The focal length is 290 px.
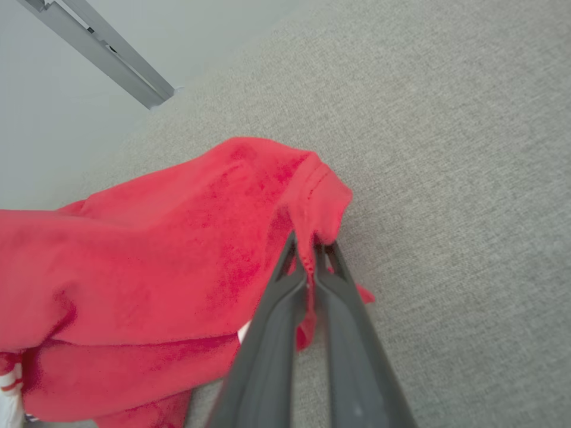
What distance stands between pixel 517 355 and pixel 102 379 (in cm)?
20.6

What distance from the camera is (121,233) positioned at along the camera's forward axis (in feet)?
0.533

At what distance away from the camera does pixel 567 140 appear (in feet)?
0.419

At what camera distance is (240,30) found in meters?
0.562

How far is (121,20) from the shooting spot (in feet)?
1.663

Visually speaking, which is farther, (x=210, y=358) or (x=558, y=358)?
(x=210, y=358)

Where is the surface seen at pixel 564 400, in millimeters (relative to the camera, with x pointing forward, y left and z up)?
(97, -101, -67)

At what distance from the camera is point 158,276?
159mm

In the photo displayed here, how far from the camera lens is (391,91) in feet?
0.604

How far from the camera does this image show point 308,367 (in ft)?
0.451

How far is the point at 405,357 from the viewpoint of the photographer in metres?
0.123

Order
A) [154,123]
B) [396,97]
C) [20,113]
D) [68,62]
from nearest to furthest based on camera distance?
[396,97] → [154,123] → [68,62] → [20,113]

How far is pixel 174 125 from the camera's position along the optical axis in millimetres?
291

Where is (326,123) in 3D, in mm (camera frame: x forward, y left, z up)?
(196, -28, 60)

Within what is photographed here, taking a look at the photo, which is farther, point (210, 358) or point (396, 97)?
point (396, 97)

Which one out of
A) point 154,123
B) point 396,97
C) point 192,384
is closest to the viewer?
point 192,384

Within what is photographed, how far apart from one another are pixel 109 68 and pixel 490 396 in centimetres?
70.6

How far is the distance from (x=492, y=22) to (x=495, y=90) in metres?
0.060

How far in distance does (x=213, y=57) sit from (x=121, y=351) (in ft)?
1.891

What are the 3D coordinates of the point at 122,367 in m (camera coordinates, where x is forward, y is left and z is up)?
(0.164, 0.090, -0.085)

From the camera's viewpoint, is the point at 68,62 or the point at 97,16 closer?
the point at 97,16

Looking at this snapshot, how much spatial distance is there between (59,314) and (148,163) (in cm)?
15.5

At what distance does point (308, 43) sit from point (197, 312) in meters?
0.230
